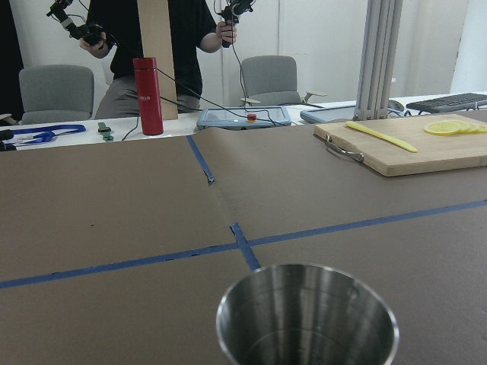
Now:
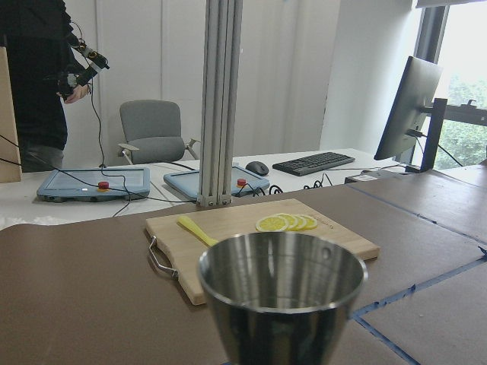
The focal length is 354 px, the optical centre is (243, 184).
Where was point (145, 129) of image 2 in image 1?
[264, 84]
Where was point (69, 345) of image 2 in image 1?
[291, 192]
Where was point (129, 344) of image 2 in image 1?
[340, 194]
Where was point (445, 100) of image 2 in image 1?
out of view
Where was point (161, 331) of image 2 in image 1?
[364, 189]
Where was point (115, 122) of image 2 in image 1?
[235, 79]
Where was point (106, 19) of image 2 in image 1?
out of view
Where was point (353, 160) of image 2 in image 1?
out of view
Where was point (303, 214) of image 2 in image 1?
[471, 123]
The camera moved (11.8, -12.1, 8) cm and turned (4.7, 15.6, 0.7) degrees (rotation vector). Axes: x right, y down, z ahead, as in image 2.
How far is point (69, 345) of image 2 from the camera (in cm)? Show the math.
In image 1: (291, 192)
Lens distortion: small
With the camera's turn undone = (291, 192) rotated by (-4.7, -15.6, -0.7) degrees = (194, 221)
Shift in x = 194 - 69 = 125 px
Pixels from centre = 194 - 243 = -49 px
Depth = (focal length * move right - pixels from centre * move ahead) / shift = (354 * 11.8 - (-49) * 8) / 125 = (4177.2 - (-392)) / 125 = 4569.2 / 125 = 36.6 cm
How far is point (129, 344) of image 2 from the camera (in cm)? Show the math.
In image 1: (340, 194)
Lens distortion: small
With the camera's turn undone = (340, 194) rotated by (-4.7, -15.6, -0.7) degrees = (242, 222)
Shift in y = 222 - 344 = -122 px
Pixels from centre = 222 - 184 = 38 px
Depth = (focal length * move down - pixels from centre * move ahead) / shift = (354 * (-12.1) - 38 * 8) / (-122) = (-4283.4 - 304) / (-122) = -4587.4 / (-122) = 37.6 cm
